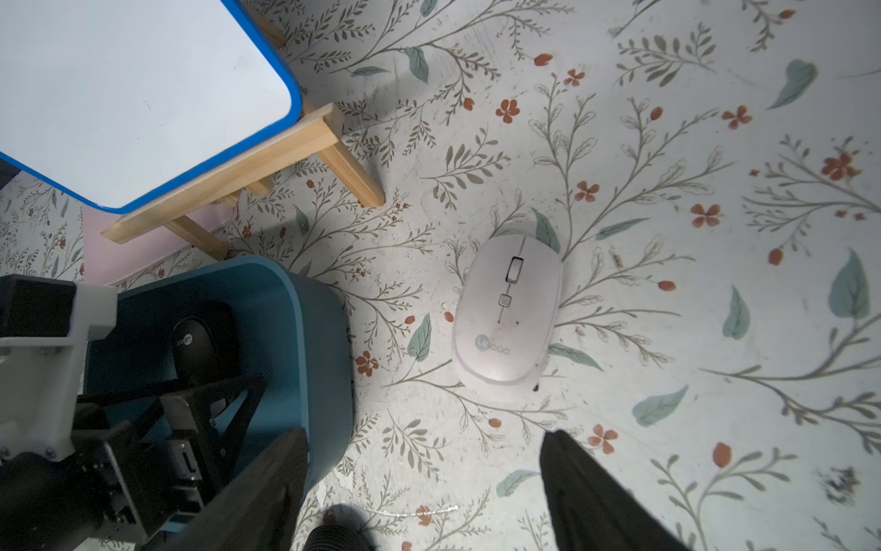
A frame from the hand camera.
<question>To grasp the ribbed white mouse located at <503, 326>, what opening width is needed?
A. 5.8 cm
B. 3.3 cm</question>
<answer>A</answer>
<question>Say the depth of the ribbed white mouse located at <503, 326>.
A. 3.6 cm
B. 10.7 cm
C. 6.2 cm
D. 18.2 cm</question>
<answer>D</answer>
